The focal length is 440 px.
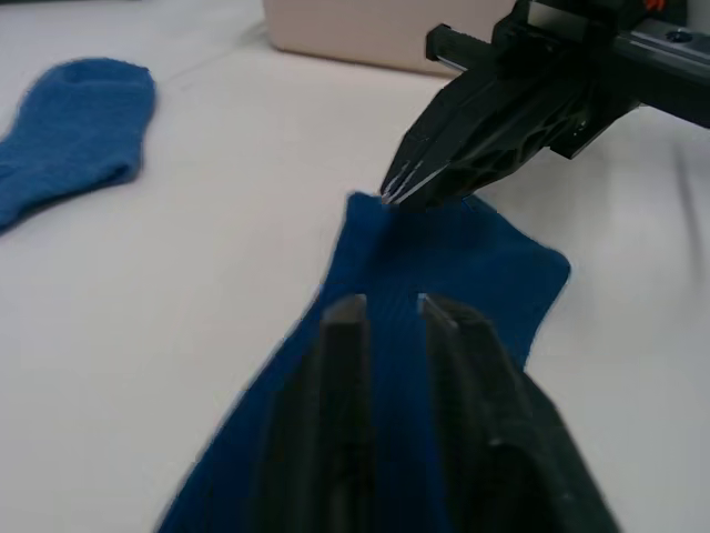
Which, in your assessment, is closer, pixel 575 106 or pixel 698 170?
pixel 575 106

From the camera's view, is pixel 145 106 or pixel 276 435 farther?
pixel 145 106

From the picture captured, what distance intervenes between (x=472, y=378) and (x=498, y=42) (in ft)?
0.391

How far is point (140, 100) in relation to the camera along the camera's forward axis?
10.69 inches

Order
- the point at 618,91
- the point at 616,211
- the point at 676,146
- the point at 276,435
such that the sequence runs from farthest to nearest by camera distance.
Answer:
the point at 676,146
the point at 616,211
the point at 618,91
the point at 276,435

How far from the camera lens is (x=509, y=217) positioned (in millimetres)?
186

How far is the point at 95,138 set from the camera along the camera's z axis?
0.231 meters

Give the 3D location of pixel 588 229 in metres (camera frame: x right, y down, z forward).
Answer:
(0.100, -0.015, 0.185)

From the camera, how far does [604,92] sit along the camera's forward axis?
0.468 feet

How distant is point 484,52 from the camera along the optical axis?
0.153 metres

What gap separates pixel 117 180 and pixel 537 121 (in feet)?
0.630

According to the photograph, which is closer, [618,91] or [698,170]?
[618,91]

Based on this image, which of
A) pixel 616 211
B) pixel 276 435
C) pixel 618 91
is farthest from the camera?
pixel 616 211

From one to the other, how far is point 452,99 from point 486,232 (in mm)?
58

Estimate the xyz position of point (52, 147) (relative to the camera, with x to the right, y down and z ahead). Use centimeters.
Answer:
(-15.4, -6.0, 22.1)

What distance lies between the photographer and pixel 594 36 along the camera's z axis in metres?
0.129

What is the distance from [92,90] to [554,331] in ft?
0.968

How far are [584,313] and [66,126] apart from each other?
10.79 inches

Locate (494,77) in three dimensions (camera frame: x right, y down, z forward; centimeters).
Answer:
(4.2, -5.6, 13.0)

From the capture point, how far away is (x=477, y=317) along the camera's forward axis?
0.079 meters

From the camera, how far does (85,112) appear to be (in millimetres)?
253

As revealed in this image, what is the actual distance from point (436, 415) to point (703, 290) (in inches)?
5.72

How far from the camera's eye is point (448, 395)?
0.072 meters
